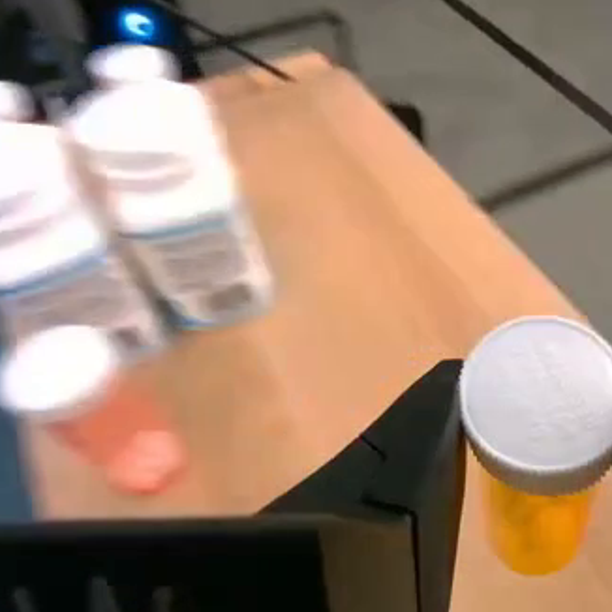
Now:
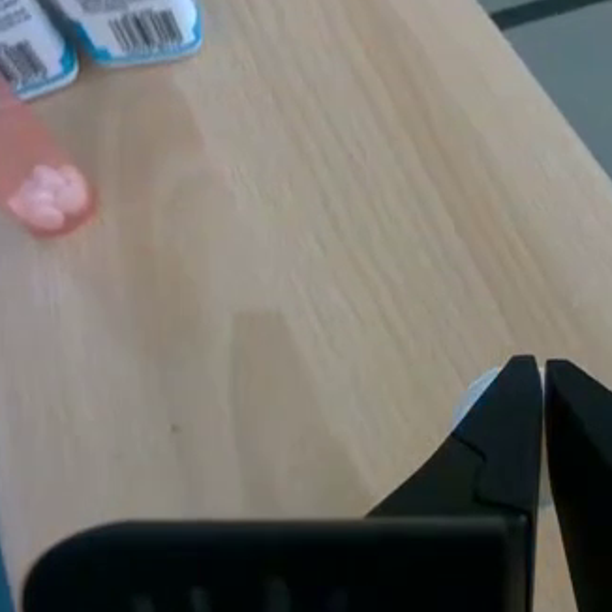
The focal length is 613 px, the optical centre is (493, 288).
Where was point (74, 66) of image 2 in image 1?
[168, 335]
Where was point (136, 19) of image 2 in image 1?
[217, 292]
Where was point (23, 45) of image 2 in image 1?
[130, 330]
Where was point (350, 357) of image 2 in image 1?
hidden
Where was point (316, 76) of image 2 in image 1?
[370, 317]
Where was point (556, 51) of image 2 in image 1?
[561, 219]
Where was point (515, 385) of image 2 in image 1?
on the gripper
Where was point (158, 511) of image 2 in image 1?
out of view
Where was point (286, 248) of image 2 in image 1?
hidden
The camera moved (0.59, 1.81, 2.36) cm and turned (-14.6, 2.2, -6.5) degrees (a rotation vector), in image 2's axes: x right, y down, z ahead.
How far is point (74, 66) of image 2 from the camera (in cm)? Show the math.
In image 1: (168, 335)
Lens distortion: too large to triangulate
Depth ≈ 19.8 cm
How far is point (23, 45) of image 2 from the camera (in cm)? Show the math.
In image 1: (130, 330)
Lens distortion: too large to triangulate
Depth ≈ 18.1 cm
